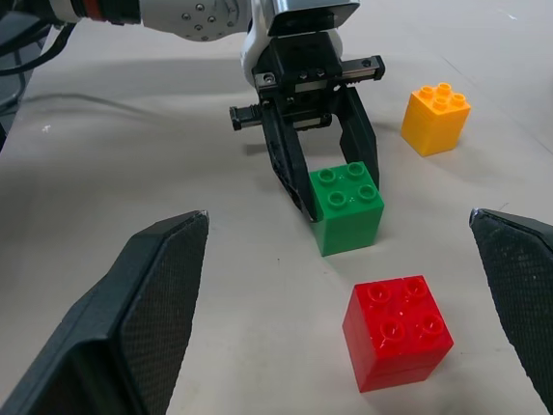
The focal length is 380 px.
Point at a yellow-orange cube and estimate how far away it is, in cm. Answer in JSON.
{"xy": [437, 118], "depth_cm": 24.8}
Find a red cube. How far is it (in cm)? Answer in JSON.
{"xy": [398, 330], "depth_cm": 13.6}
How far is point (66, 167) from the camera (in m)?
0.236
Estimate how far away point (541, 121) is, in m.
0.313
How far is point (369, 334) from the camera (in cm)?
13.6
